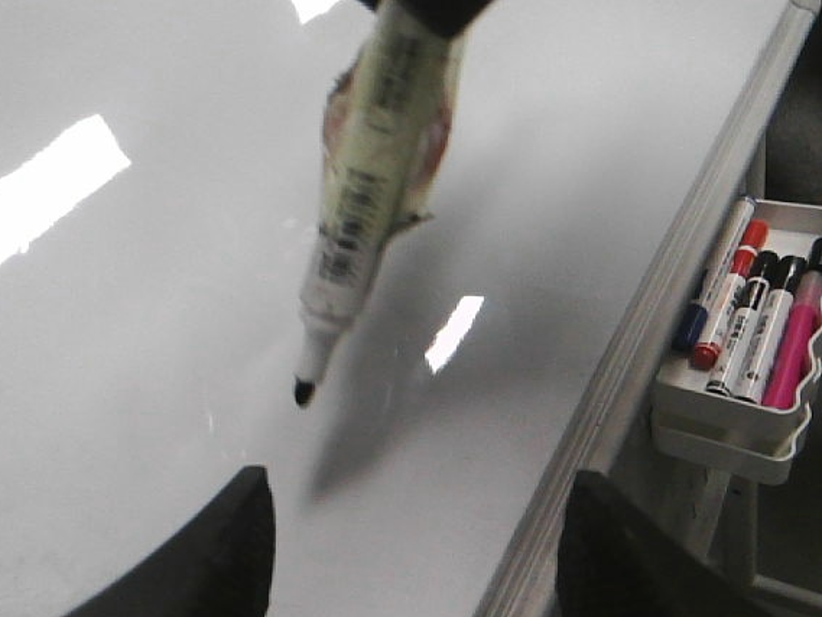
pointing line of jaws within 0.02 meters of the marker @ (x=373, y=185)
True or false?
False
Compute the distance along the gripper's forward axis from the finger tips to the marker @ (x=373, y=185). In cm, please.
6.1 centimeters
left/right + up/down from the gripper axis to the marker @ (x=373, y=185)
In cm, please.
Left 0.9 centimeters, then up 4.4 centimeters
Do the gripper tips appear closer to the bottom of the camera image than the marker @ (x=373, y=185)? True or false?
True
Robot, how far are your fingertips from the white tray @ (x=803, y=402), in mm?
383 millimeters
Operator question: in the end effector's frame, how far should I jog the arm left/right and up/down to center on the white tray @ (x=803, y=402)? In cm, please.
Right 23.1 centimeters, then down 12.4 centimeters
